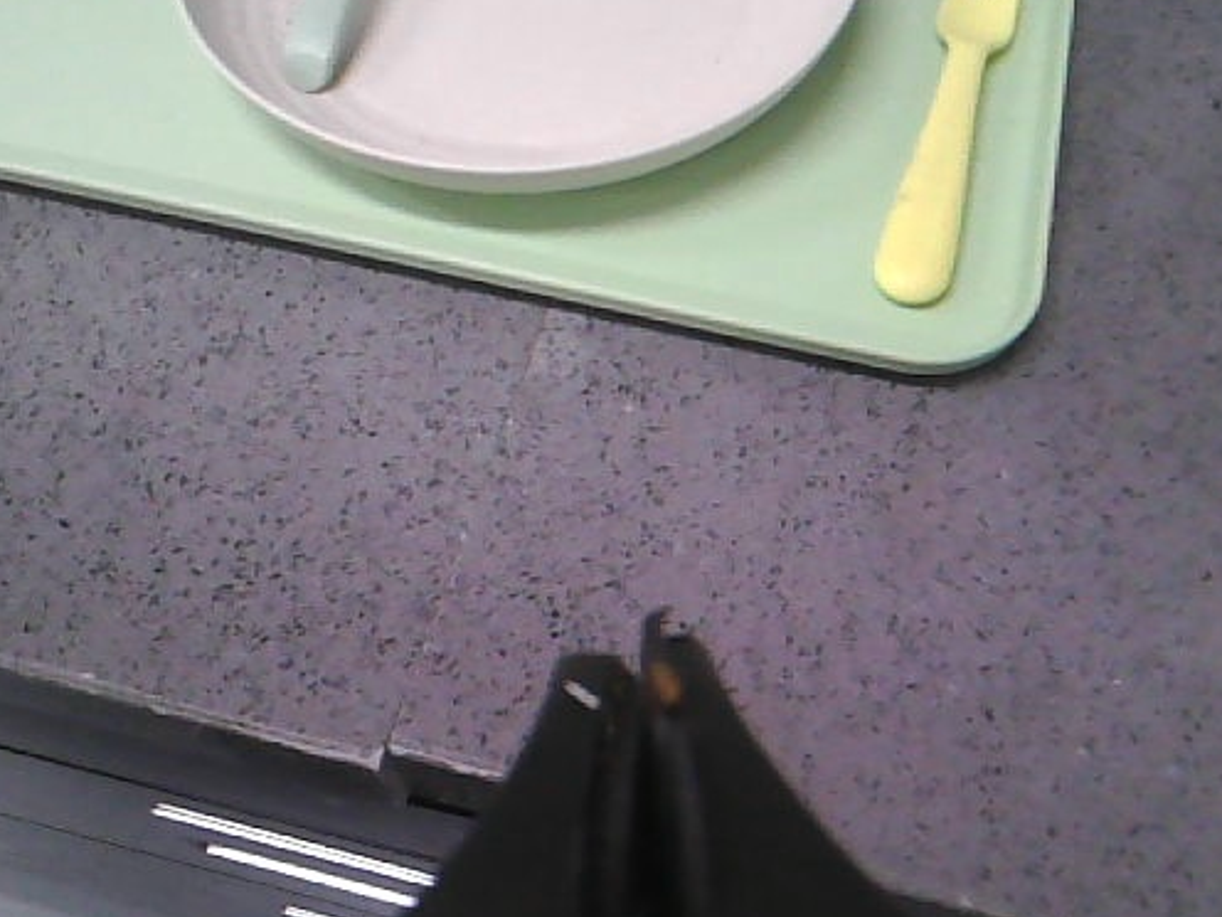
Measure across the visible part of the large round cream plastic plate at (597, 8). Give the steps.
True size ~ 20.2 cm
Opposite edges: (190, 19), (843, 19)
Apparent size = 843 - 190 = 653 px
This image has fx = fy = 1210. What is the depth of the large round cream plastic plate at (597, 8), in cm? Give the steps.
Depth = focal length * true size / apparent size = 1210 * 20.2 / 653 = 37.4 cm
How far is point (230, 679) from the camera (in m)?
0.293
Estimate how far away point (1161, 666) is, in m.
0.294
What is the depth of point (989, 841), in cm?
27.3
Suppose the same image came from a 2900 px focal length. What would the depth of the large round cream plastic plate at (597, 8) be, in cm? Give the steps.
Depth = focal length * true size / apparent size = 2900 * 20.2 / 653 = 89.7 cm
